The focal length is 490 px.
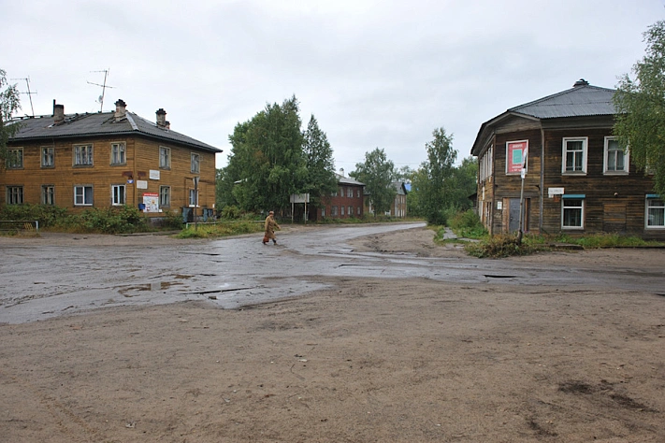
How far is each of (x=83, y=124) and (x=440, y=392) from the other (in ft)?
124

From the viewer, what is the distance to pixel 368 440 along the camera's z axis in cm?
358

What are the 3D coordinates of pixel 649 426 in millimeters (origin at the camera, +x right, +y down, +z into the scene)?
(2501, 1620, 3840)

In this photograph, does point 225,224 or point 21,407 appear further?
point 225,224

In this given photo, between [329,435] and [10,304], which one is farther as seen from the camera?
[10,304]

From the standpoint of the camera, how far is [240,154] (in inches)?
2249

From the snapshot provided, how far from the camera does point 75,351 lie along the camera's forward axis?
18.5 ft

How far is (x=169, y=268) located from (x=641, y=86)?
1700 cm

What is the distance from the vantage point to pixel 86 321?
23.8 feet

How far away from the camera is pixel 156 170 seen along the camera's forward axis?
33906 mm

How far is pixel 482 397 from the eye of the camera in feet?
14.4

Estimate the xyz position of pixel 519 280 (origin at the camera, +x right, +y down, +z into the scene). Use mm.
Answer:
(4612, 1464, 12000)

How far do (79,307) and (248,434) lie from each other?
603 centimetres

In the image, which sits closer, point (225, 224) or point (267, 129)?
point (225, 224)

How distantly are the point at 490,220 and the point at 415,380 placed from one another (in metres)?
24.8

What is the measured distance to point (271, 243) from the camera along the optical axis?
24.8 meters

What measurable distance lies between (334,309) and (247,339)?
7.39 ft

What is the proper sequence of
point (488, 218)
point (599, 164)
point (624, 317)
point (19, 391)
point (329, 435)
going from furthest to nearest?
1. point (488, 218)
2. point (599, 164)
3. point (624, 317)
4. point (19, 391)
5. point (329, 435)

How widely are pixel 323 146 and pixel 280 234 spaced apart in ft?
95.4

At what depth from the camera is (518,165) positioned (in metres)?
25.4

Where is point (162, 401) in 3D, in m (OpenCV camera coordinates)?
(-1.48, 1.57, 4.24)

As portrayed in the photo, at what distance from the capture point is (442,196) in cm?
5112

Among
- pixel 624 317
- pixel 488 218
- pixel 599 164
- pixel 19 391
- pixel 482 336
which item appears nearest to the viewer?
pixel 19 391
